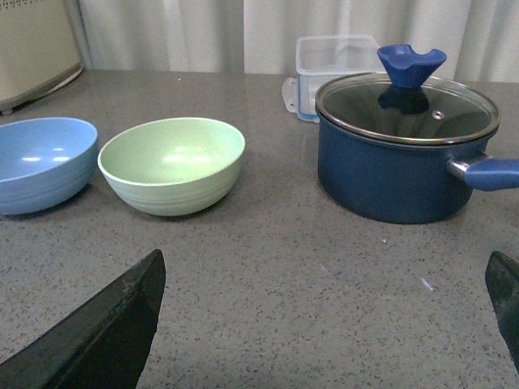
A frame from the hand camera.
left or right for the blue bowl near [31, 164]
Left.
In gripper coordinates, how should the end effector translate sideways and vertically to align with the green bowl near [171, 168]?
Left: 0.13 m / down: 0.13 m.
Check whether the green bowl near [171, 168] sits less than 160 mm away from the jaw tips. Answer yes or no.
No.
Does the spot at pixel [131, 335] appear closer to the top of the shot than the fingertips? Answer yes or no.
No.
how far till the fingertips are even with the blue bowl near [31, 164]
Approximately 0.29 m.
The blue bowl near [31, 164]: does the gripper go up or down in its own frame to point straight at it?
Down.
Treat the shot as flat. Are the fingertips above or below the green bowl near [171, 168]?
Below.
